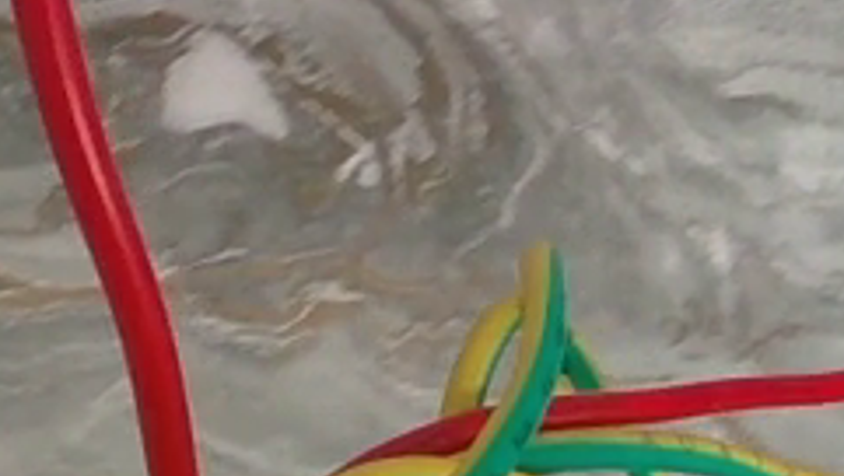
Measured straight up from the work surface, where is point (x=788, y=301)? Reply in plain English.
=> It's 0.0 cm up.
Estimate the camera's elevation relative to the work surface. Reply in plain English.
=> The camera is at 19.0 cm.
